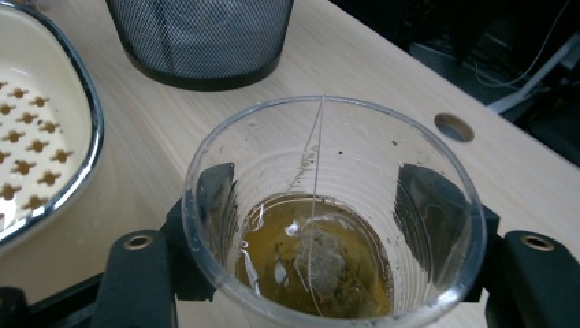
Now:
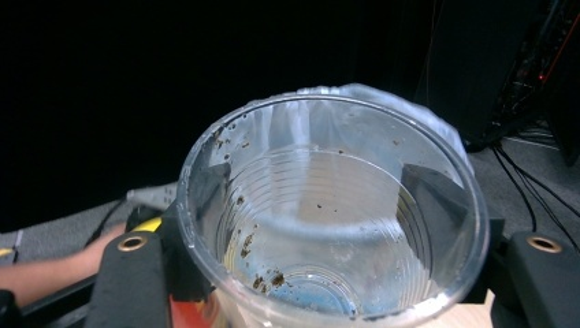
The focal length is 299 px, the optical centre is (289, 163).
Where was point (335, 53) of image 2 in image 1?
out of view
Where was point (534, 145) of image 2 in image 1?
[435, 52]
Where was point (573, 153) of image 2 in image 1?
[463, 55]
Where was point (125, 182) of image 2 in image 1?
out of view
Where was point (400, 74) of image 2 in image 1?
out of view
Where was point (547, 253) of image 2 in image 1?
on the gripper
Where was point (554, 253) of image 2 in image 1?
on the gripper
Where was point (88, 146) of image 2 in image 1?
out of view
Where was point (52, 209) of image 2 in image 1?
out of view
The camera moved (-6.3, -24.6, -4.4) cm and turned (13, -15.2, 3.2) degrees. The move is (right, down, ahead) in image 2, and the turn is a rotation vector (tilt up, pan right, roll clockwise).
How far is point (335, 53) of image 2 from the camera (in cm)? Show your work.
In image 1: out of view, so can't triangulate
Estimated depth ≈ 149.2 cm
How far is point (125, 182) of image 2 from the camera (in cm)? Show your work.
In image 1: out of view, so can't triangulate
Estimated depth ≈ 120.9 cm
